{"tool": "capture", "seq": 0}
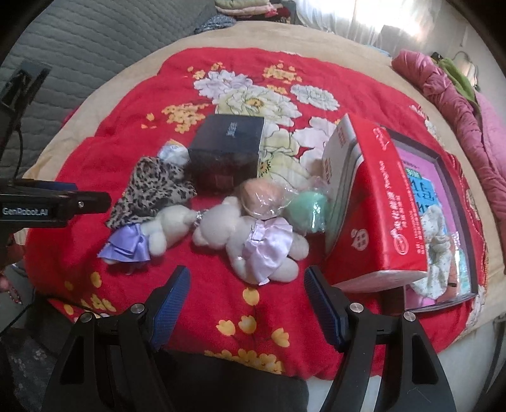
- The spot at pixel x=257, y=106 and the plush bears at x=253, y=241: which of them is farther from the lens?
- The spot at pixel x=257, y=106.
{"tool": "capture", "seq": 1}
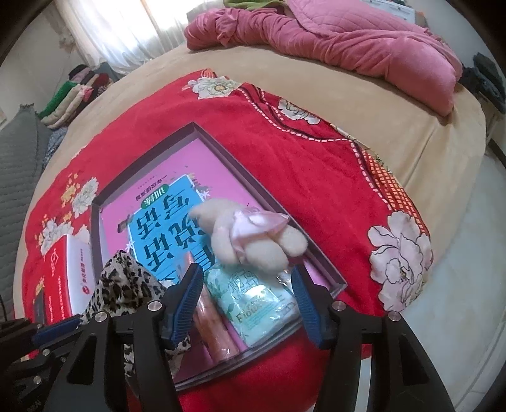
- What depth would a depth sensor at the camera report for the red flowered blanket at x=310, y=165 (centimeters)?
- 21.2cm.
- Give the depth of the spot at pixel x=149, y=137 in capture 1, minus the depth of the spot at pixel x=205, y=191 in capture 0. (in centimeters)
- 10.6cm.
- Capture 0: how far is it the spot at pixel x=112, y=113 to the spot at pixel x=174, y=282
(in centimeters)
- 41.9cm.
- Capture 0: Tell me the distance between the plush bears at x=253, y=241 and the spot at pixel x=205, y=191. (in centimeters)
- 10.4cm.
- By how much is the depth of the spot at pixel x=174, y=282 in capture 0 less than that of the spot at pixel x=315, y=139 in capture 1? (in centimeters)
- 13.8cm.
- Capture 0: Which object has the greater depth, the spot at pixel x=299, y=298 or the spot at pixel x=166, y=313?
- The spot at pixel x=299, y=298.
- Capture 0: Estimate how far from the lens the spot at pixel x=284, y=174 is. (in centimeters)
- 24.2cm.
